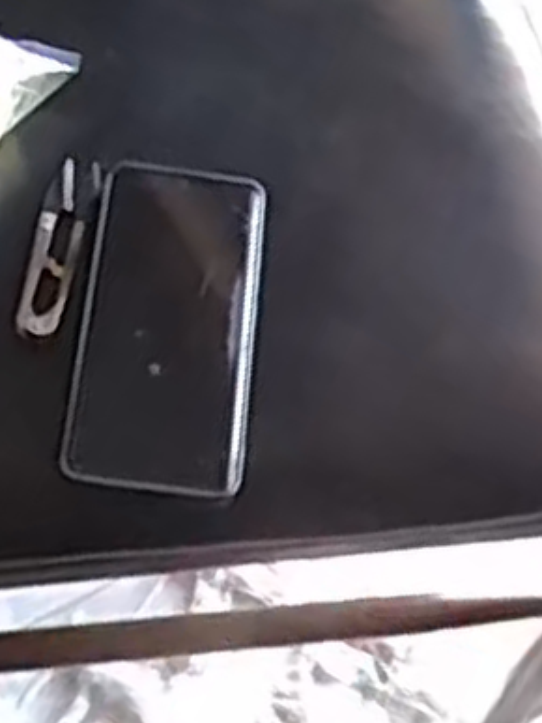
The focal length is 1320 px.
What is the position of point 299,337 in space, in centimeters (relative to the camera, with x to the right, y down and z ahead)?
(1.3, -1.1, 58.7)

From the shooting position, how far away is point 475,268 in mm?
611

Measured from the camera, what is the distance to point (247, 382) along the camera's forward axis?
572mm

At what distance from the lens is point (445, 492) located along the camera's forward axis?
60.9 cm

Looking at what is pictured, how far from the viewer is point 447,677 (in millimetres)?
945

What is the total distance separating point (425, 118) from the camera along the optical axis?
65.3 cm

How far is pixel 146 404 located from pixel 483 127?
23.0 centimetres

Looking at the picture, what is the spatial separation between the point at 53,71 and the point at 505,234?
0.232m

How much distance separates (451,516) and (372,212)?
146mm

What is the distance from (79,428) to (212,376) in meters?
0.061

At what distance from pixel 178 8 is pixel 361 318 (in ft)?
0.677

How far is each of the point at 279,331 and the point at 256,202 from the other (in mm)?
66

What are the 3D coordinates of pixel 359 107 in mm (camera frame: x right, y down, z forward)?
(44, -127, 649)

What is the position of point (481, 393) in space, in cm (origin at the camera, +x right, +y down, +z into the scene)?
(9.4, 1.4, 59.6)

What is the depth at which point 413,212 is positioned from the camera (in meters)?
0.625

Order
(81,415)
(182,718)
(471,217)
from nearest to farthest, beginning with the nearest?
1. (81,415)
2. (471,217)
3. (182,718)

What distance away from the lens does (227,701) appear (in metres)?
0.913

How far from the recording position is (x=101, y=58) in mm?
651

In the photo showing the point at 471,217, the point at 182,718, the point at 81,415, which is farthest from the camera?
the point at 182,718

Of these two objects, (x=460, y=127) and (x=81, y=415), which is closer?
(x=81, y=415)

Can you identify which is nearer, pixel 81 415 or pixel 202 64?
pixel 81 415

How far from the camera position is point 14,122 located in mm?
629

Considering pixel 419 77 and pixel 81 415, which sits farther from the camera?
pixel 419 77
